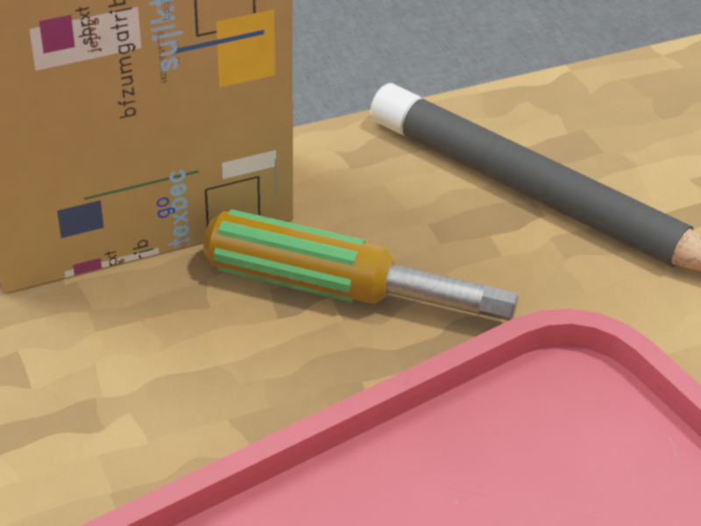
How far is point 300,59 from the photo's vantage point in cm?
189.4

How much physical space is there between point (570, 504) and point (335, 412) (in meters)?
0.068

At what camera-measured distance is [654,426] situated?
16.78 inches

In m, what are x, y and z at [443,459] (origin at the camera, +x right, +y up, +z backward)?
(0.026, -0.054, -0.416)

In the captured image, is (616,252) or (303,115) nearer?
(616,252)

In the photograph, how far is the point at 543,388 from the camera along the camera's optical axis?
436 mm

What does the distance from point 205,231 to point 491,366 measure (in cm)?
10.3

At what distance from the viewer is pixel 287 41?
0.443 m

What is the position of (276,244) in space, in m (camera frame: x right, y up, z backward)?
(-0.022, 0.006, -0.457)

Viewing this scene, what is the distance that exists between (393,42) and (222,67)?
1.504m

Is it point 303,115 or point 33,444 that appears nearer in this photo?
point 33,444

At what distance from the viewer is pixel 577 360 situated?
1.458 ft

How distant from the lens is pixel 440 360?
430 mm

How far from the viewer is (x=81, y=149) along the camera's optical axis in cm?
43.9

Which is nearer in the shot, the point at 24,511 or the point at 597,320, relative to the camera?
the point at 24,511

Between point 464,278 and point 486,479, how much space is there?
0.082 m

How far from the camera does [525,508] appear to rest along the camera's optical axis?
0.404m
